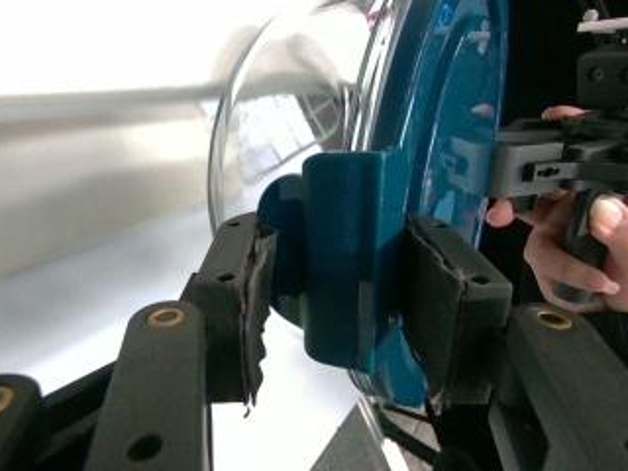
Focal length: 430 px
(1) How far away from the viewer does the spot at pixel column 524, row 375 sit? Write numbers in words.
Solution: Six centimetres.
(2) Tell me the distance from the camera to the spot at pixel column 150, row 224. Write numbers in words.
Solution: Thirty-three centimetres.
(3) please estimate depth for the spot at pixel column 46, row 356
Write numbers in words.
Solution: Twenty-five centimetres.
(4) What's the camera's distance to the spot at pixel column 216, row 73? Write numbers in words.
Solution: Forty-four centimetres.
